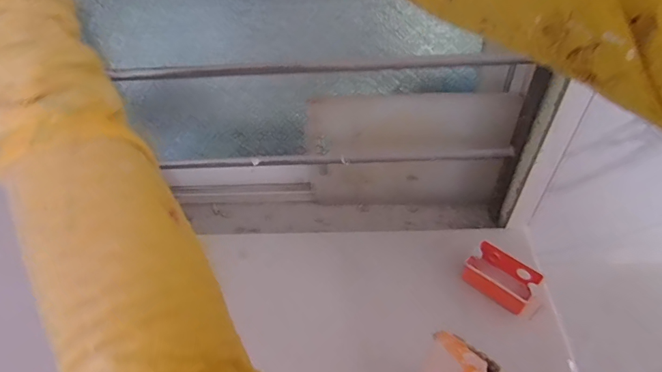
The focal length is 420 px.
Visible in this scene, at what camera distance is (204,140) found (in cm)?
82.9

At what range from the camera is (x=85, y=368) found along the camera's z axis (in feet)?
0.62

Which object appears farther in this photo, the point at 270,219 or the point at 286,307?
the point at 270,219

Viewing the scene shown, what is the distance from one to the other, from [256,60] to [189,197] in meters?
0.36

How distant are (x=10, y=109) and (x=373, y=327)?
0.55 meters

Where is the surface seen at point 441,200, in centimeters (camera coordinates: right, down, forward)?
(22.4, 2.9, 83.8)

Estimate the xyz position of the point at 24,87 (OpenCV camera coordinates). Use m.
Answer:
(-0.140, -0.045, 0.191)

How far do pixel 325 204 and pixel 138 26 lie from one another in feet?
1.50

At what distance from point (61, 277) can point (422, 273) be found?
21.94 inches

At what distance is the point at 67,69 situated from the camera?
0.666 ft

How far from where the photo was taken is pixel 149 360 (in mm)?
196

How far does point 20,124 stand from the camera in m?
0.19

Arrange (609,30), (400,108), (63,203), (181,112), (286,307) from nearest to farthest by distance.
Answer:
(609,30) → (63,203) → (286,307) → (400,108) → (181,112)

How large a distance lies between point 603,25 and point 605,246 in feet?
2.46

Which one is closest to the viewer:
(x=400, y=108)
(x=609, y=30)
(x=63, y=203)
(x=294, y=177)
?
(x=609, y=30)

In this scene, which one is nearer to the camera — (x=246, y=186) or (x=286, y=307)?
(x=286, y=307)

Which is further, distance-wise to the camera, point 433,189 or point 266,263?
point 433,189

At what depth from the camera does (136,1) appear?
62.3 centimetres

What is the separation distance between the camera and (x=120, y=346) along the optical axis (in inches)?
7.63

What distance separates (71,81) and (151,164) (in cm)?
5.7

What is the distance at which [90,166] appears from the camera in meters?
0.20

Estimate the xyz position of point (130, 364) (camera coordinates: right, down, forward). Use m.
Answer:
(-0.093, 0.083, 0.193)

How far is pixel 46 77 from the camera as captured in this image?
7.69 inches
